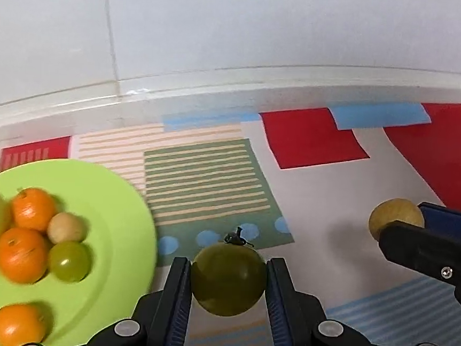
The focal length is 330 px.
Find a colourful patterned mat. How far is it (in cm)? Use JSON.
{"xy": [317, 140], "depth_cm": 33.6}
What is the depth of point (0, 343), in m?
0.15
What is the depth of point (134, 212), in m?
0.24
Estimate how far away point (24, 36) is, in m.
0.26
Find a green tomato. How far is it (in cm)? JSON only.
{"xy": [228, 278], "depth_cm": 10.9}
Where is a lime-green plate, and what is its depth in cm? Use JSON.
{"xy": [120, 206], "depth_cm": 24.4}
